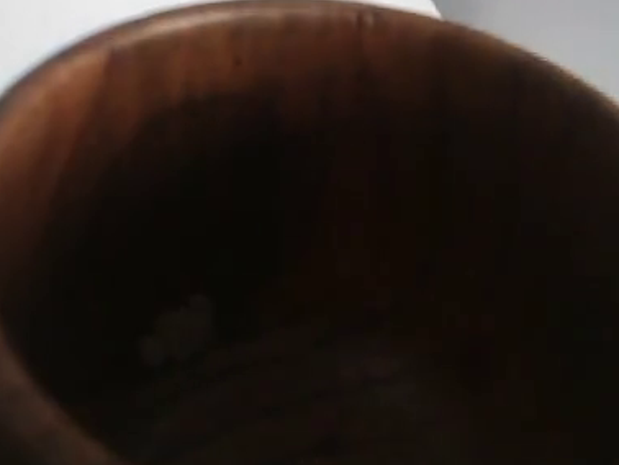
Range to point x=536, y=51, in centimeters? Roughly 49.3 centimeters.
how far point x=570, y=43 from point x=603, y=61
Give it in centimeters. Somewhere around 2.1 centimeters.
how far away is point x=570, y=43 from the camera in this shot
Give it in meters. I'd say 0.476 meters.
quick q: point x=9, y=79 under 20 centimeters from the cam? no
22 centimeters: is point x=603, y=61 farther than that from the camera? yes
